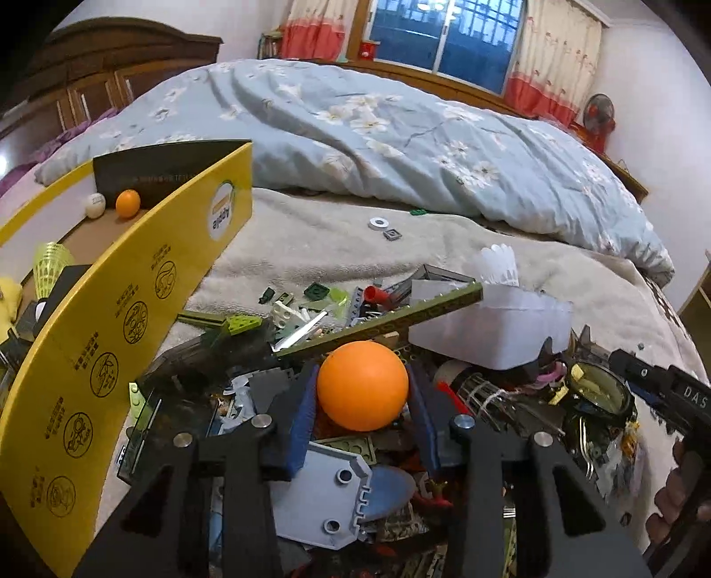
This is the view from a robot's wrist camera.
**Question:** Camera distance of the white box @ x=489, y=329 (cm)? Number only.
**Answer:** 11.7

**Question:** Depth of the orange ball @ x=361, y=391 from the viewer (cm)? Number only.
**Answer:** 9.9

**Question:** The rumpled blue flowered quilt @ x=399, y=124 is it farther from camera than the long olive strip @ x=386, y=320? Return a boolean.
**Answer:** True

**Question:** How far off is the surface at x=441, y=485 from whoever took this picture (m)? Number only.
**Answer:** 0.107

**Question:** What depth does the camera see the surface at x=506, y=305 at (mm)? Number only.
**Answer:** 112

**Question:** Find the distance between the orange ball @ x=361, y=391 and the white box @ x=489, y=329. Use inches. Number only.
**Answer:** 2.6

